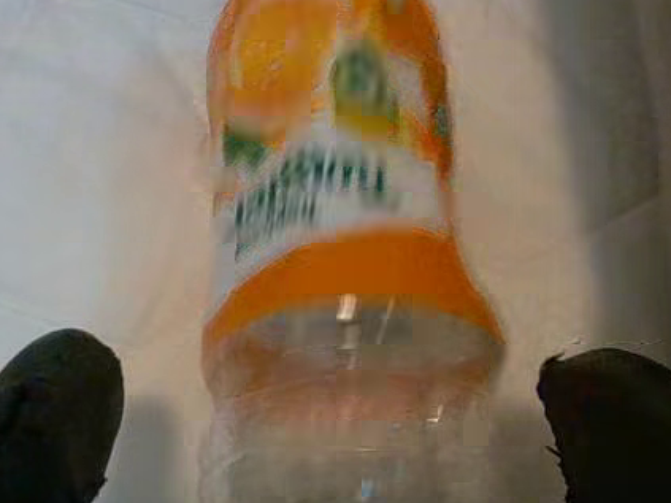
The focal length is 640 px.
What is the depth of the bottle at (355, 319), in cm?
11.6
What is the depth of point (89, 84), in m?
0.179
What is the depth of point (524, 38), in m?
0.183
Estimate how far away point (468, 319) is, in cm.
10.6
